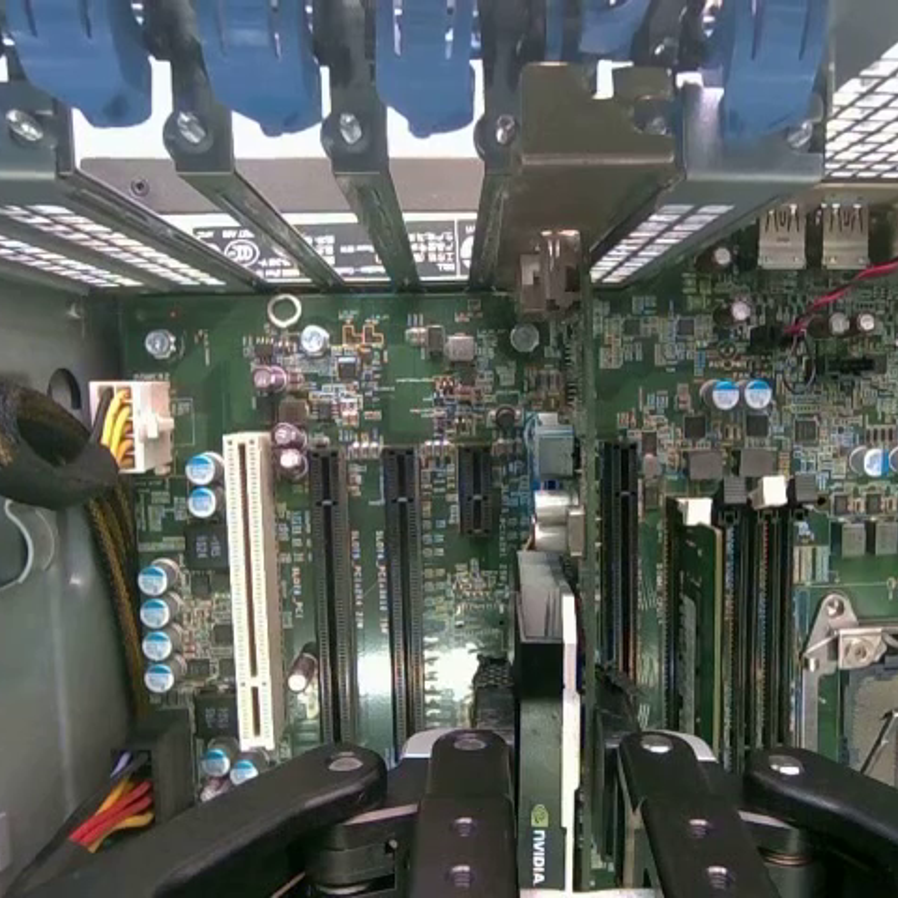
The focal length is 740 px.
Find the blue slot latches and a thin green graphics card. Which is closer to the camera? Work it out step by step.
Blue slot latches: pixel (423, 57), depth ≈ 8.4 cm
Thin green graphics card: pixel (550, 695), depth ≈ 12.6 cm
Comparison: 8.4 < 12.6
Closer: blue slot latches
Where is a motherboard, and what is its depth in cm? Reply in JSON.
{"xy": [814, 375], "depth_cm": 21.5}
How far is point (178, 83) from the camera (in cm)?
9.2
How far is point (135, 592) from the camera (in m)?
0.20
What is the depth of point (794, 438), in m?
0.22
